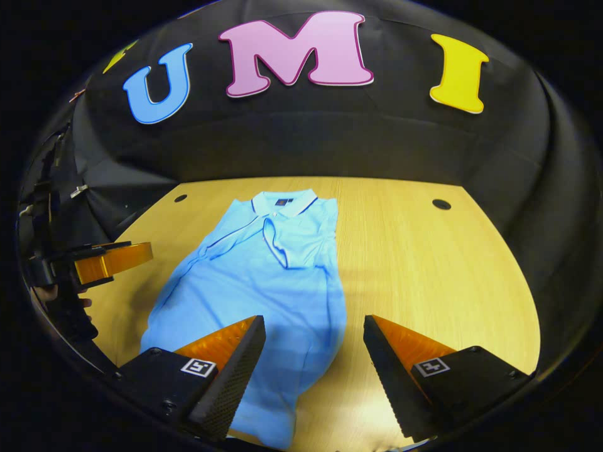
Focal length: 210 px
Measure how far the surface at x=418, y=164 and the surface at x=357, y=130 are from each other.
22.1 cm
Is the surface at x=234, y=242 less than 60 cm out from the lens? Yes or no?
yes
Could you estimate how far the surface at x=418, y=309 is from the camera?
23.9 cm
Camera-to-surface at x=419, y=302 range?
24.7 cm
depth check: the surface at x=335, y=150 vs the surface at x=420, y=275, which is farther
the surface at x=335, y=150
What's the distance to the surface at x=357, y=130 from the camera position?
47.1 cm
